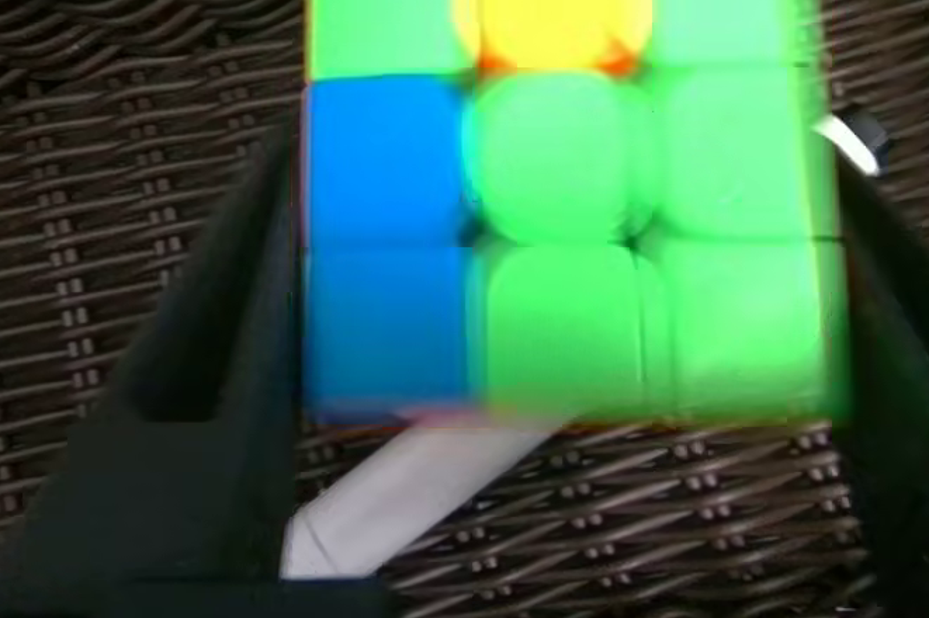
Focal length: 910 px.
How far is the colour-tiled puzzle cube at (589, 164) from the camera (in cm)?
10.0
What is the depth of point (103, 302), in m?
0.181
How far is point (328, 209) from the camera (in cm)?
10.0
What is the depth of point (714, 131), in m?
0.099
